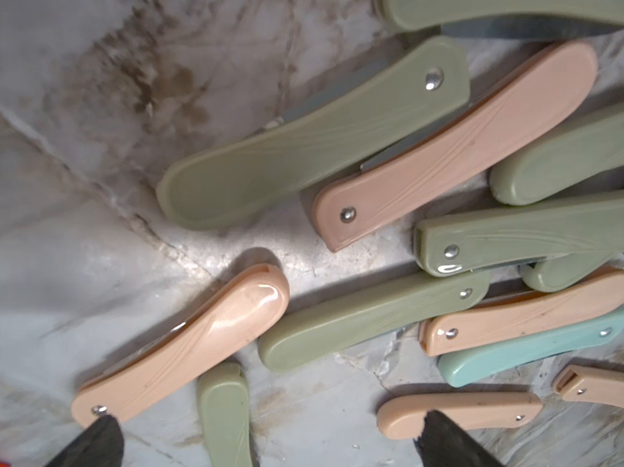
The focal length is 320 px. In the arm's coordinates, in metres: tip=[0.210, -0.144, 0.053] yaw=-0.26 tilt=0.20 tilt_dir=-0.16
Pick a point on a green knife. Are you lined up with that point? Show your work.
Green knife: at (230, 440)
Spot straight below the gripper: (253, 345)
Offset right in the picture ≈ -0.012 m
Offset up in the picture ≈ -0.052 m
Picture right, in the arm's axes = (cos(yaw), sin(yaw)) = (cos(-0.26), sin(-0.26)) = (0.966, -0.257)
Picture up, in the arm's axes = (-sin(yaw), cos(yaw)) = (0.257, 0.966)
Move = offset right * picture right + offset up * picture up = -0.012 * (0.966, -0.257) + (-0.052) * (0.257, 0.966) = (-0.025, -0.047) m
New position = tip + move = (0.210, -0.144) + (-0.025, -0.047) = (0.185, -0.191) m
Length of the move = sqrt((-0.025)^2 + (-0.047)^2) = 0.053 m
Lined up (within 0.02 m)? 0.053 >= 0.02, so no
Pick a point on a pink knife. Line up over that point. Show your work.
Pink knife: at (180, 342)
Spot straight below the gripper: (253, 345)
Offset right in the picture ≈ -0.027 m
Offset up in the picture ≈ 0.006 m
Picture right, in the arm's axes = (cos(yaw), sin(yaw)) = (cos(-0.26), sin(-0.26)) = (0.966, -0.257)
Picture up, in the arm's axes = (-sin(yaw), cos(yaw)) = (0.257, 0.966)
Move = offset right * picture right + offset up * picture up = -0.027 * (0.966, -0.257) + 0.006 * (0.257, 0.966) = (-0.025, 0.013) m
New position = tip + move = (0.210, -0.144) + (-0.025, 0.013) = (0.185, -0.131) m
Length of the move = sqrt((-0.025)^2 + 0.013^2) = 0.028 m
Lined up to begin with (within 0.02 m)? 0.028 >= 0.02, so no
